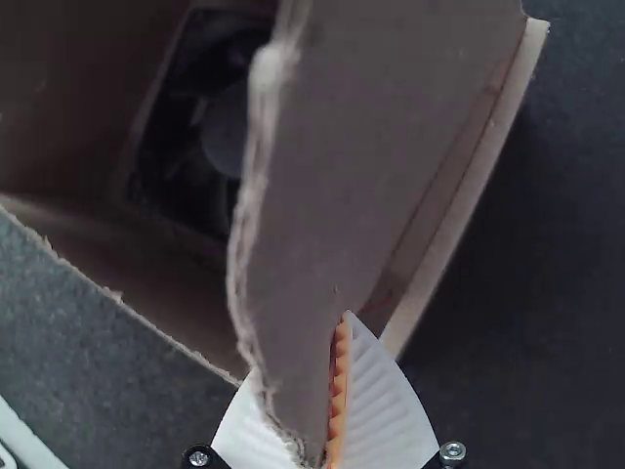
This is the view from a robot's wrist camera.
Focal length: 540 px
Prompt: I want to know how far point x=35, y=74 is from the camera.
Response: ~0.171 m.

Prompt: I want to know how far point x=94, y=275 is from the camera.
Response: ~0.160 m.

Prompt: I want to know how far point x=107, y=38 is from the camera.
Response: ~0.196 m.

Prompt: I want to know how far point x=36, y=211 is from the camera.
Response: ~0.184 m.

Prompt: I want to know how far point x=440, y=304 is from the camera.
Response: ~0.211 m.

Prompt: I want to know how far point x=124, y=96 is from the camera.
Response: ~0.226 m.

